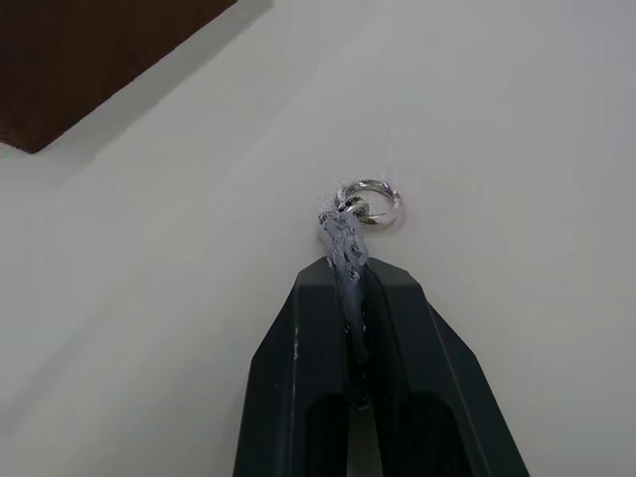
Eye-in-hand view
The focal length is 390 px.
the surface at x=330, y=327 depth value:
2.6 inches
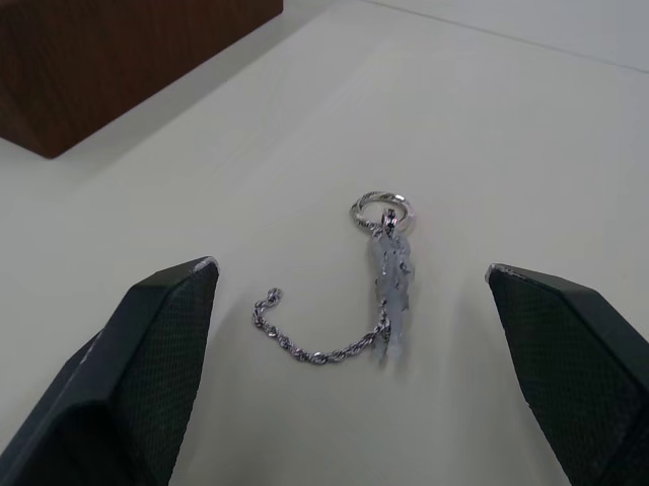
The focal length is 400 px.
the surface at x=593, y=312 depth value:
2.7 inches
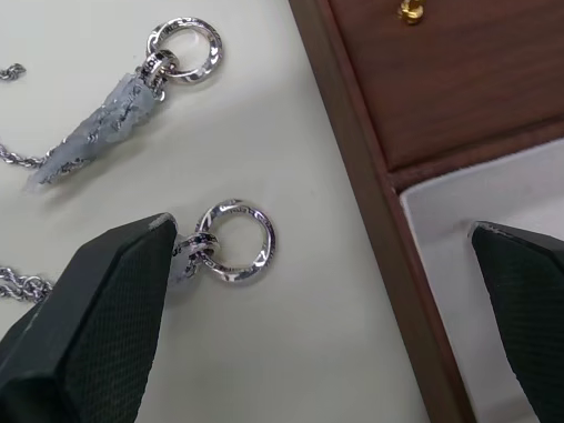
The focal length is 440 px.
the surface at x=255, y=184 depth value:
4.6 inches
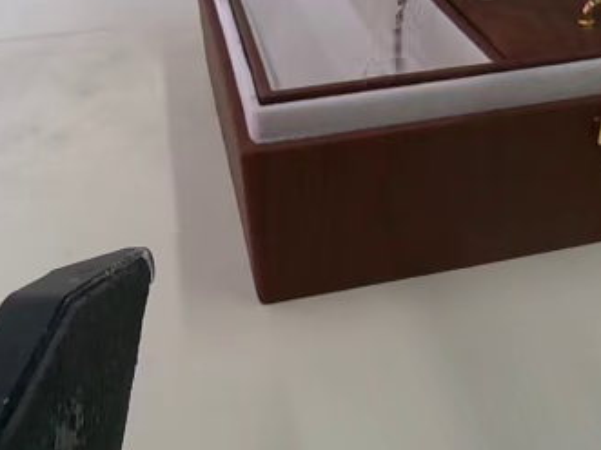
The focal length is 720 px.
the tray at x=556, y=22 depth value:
7.9 inches
